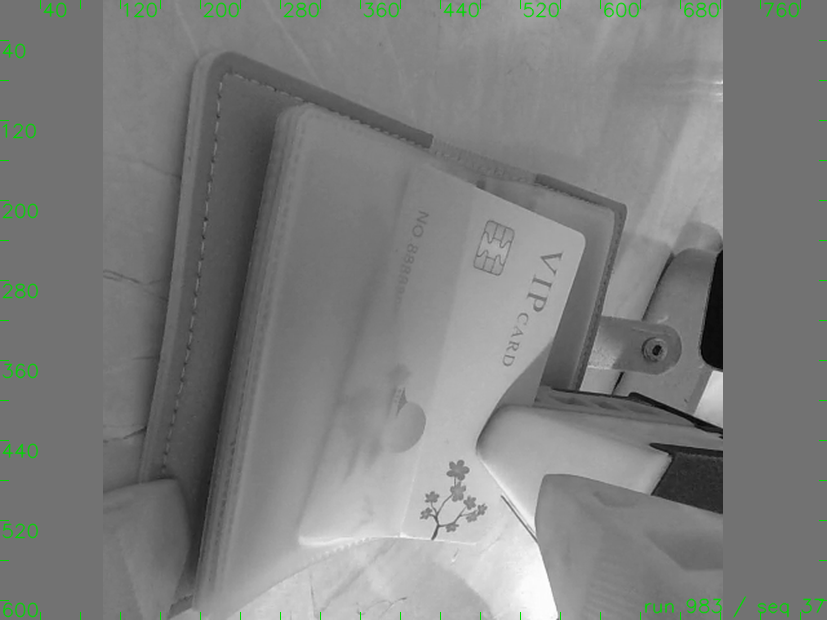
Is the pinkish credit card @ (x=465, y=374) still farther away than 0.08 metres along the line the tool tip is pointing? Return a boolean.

false

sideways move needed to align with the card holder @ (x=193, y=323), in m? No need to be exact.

0.03 metres left

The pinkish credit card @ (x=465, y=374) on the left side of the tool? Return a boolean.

false

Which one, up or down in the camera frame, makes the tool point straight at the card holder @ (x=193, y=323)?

up

